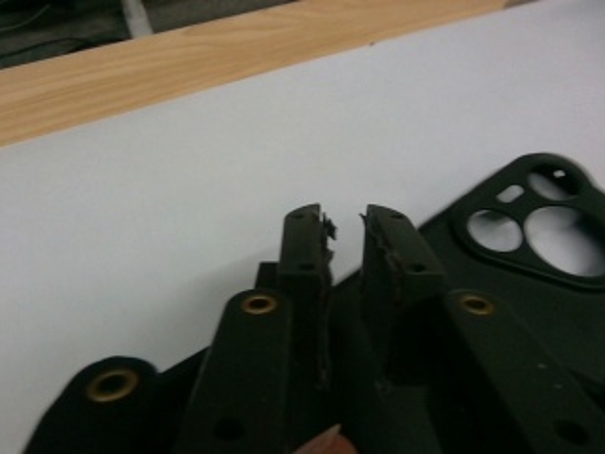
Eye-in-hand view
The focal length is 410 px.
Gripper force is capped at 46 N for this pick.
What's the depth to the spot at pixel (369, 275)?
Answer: 3.8 in
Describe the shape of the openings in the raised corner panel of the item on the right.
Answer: Most of the openings are round, and one is a small rounded slot.
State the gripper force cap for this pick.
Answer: 46 N
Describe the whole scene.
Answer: Two dark gripper fingers with brass-coloured fittings reach in from the bottom of the view. A black phone case with camera cutouts lies beneath and to the right of them on a plain white surface. A strip of light wood grain runs along the far edge, with a darker area beyond it.
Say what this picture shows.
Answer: A dark gripper with worn fingertips is held over a black phone case on a white surface.
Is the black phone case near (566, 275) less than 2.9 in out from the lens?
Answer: no
